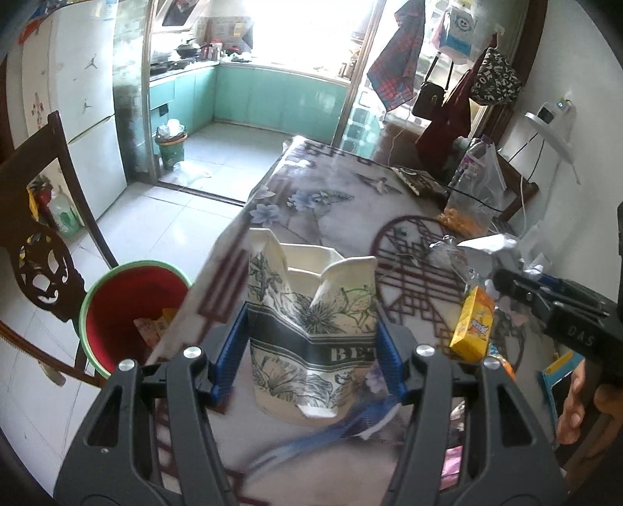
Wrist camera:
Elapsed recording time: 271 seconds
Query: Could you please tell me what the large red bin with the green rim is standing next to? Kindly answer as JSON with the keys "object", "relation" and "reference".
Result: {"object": "red bin with green rim", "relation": "next to", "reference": "table"}
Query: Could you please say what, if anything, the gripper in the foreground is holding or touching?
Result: A crumpled, leaf-patterned paper cup.
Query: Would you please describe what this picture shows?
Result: A black gripper with blue pads is at a cluttered table with a patterned top, with a carved wooden chair and a red bin to the left and a kitchen with green cabinets in the background.
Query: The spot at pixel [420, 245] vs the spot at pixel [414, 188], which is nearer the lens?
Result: The spot at pixel [420, 245]
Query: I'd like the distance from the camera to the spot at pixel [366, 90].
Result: Around 0.932 m
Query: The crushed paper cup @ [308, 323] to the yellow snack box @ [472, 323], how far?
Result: Around 0.339 m
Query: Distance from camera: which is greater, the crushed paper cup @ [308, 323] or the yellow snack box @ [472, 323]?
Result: The yellow snack box
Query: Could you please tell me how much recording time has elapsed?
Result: The elapsed recording time is 271 seconds.
